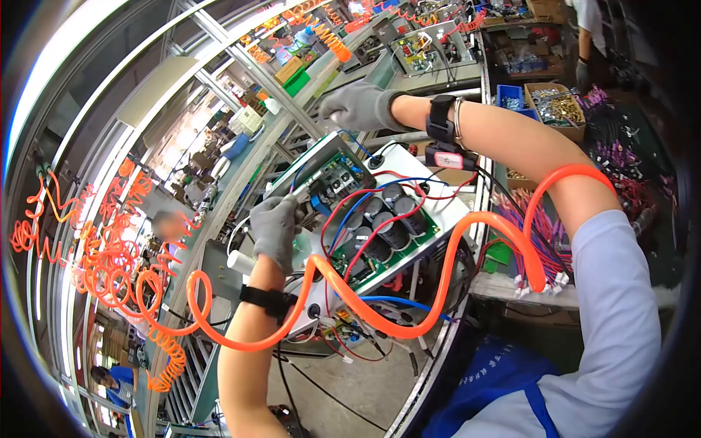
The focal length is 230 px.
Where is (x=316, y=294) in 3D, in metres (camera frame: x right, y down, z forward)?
(-0.054, 0.152, 0.386)

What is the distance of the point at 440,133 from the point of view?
0.724ft

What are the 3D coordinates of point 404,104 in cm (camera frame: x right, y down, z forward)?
(6.8, -12.5, 24.0)

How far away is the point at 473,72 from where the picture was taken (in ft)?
2.924

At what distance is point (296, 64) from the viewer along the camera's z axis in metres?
0.821

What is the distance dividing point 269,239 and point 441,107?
0.857 feet

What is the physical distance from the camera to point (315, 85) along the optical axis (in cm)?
90.0

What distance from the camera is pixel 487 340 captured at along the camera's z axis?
491 millimetres

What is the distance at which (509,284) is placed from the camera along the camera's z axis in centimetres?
38.6

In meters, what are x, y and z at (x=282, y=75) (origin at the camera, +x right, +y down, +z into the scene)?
(-0.268, -0.562, 0.787)

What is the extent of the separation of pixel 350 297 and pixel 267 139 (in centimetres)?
78.4

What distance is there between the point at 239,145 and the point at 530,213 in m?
0.955

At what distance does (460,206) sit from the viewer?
0.322 meters

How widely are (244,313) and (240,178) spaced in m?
0.588

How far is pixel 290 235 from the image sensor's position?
30.6cm

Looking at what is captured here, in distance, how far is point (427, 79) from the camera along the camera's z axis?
1077 mm
